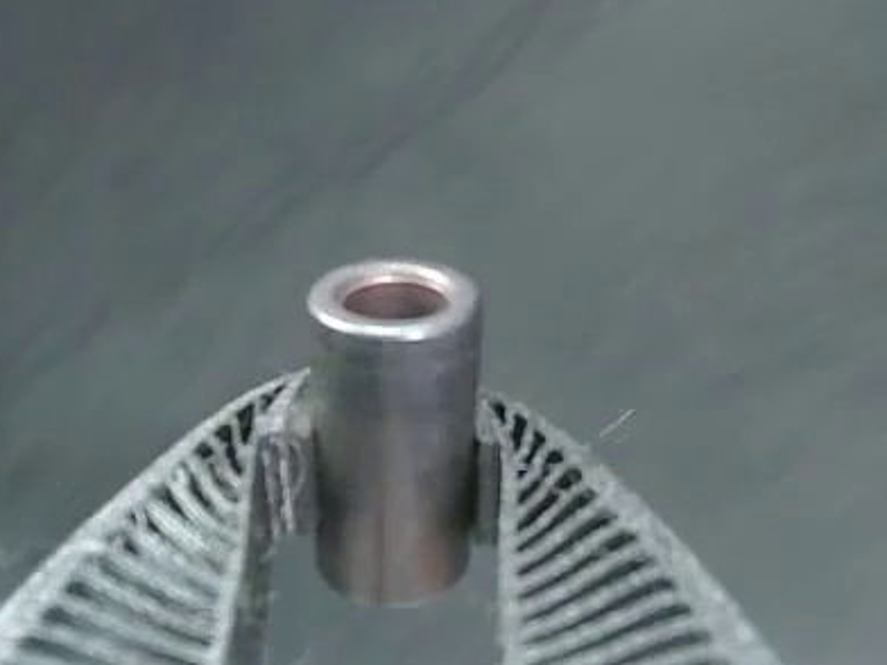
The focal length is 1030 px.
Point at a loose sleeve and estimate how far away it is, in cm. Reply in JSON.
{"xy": [392, 446], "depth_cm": 11.7}
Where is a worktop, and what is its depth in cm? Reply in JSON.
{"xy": [781, 62], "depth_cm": 28.8}
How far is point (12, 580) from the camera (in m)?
0.291
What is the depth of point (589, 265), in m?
0.280
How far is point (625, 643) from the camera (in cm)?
8.8
